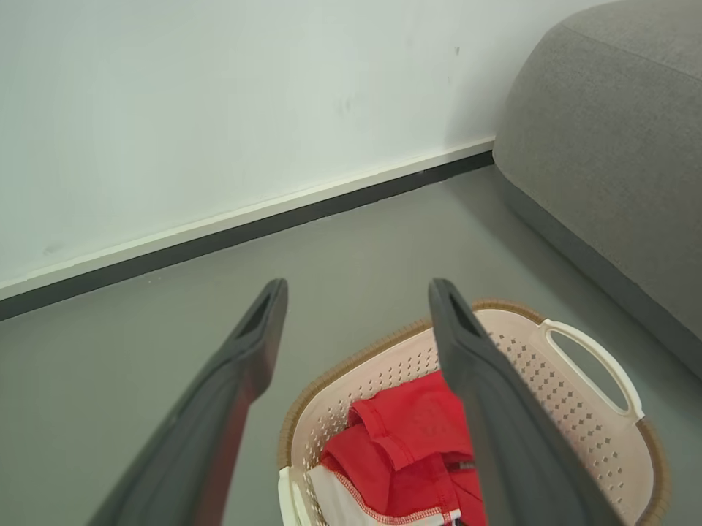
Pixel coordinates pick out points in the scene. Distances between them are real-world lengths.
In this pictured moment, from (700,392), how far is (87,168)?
0.86 meters

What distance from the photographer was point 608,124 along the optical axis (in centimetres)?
40.5

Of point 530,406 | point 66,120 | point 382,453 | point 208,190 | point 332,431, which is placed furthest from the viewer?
point 208,190

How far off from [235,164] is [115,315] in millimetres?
300

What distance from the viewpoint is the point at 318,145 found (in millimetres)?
577

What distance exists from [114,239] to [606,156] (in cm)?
68.6

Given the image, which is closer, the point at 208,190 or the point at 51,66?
the point at 51,66

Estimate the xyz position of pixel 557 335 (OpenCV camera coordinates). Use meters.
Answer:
(0.299, 0.105, 0.493)

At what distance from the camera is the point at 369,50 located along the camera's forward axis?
1.681 ft

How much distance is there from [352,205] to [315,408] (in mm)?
436

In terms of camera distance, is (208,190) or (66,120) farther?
(208,190)

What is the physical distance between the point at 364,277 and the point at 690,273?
41.2cm

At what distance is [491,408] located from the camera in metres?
0.07

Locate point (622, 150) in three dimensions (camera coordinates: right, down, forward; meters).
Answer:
(0.315, -0.130, 0.396)

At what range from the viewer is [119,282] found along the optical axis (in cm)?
58.1

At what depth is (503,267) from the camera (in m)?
0.59

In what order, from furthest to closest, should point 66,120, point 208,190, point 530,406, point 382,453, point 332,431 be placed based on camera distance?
1. point 208,190
2. point 66,120
3. point 332,431
4. point 382,453
5. point 530,406

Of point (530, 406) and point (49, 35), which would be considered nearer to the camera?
point (530, 406)

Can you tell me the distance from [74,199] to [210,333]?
260mm

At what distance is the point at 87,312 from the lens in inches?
21.44

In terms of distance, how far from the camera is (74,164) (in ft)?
1.47

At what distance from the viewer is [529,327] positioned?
0.37m

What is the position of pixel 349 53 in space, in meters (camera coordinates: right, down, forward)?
(-0.002, -0.296, 0.504)
